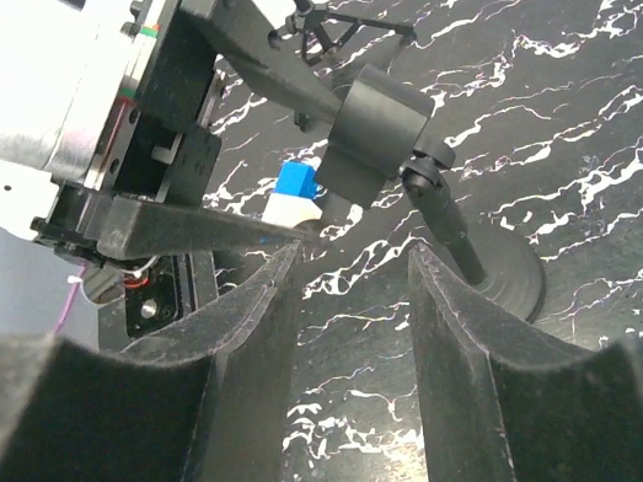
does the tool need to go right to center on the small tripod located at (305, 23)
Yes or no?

no

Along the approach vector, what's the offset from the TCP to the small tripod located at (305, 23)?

40.6 cm more.

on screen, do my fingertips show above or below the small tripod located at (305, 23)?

The fingertips appear below the small tripod located at (305, 23) in the camera image.

